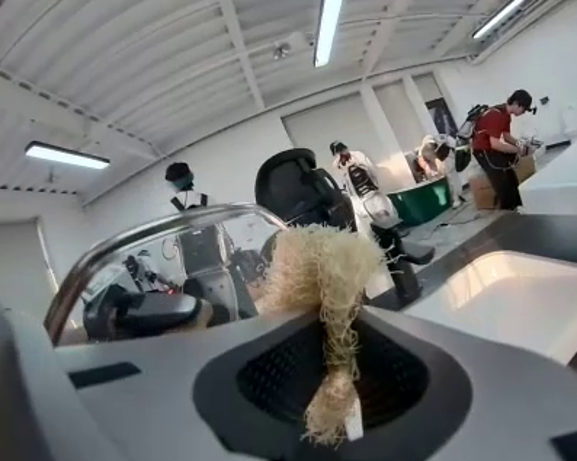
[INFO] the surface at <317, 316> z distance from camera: 98 millimetres
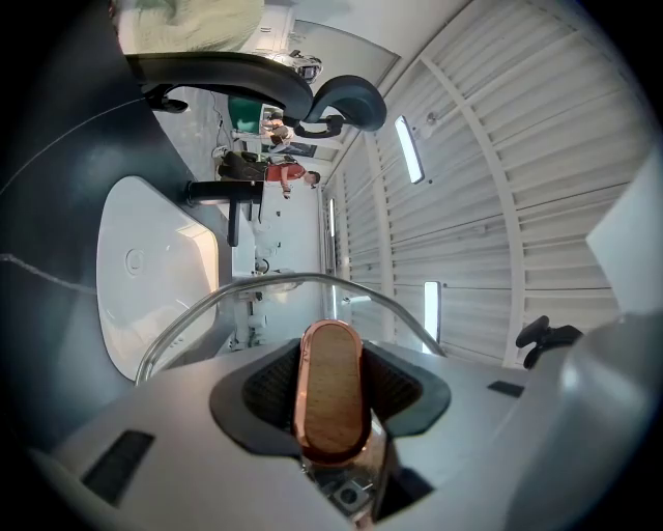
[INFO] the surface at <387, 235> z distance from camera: 2619 millimetres
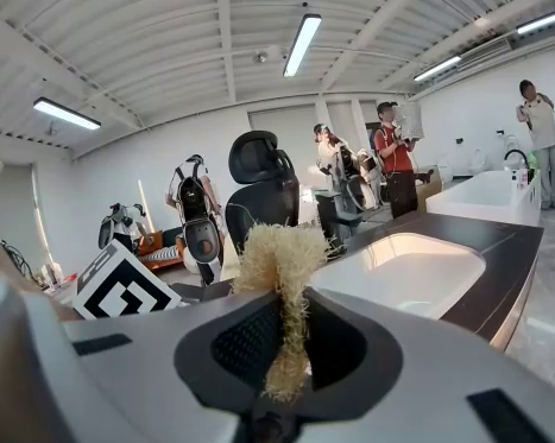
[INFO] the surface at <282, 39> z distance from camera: 1669 millimetres
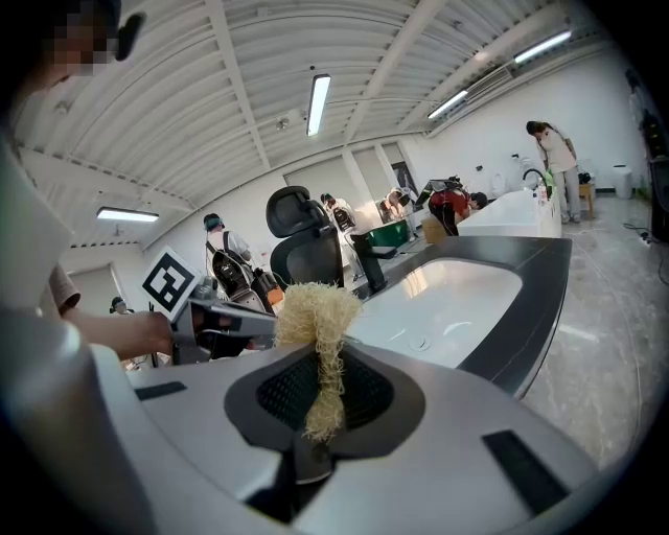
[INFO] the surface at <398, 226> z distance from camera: 3108 millimetres
